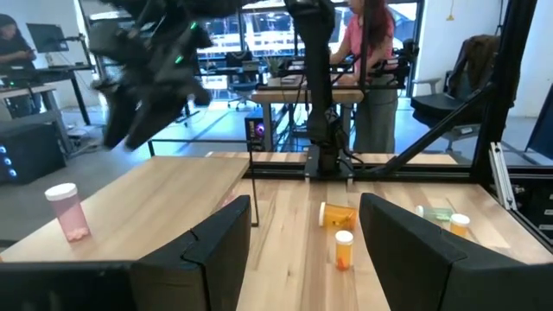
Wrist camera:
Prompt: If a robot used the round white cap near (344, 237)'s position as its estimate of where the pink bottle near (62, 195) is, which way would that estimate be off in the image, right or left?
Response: Right

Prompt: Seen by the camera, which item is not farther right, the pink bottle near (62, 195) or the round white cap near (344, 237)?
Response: The pink bottle

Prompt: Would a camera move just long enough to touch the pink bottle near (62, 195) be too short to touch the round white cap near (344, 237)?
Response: Yes

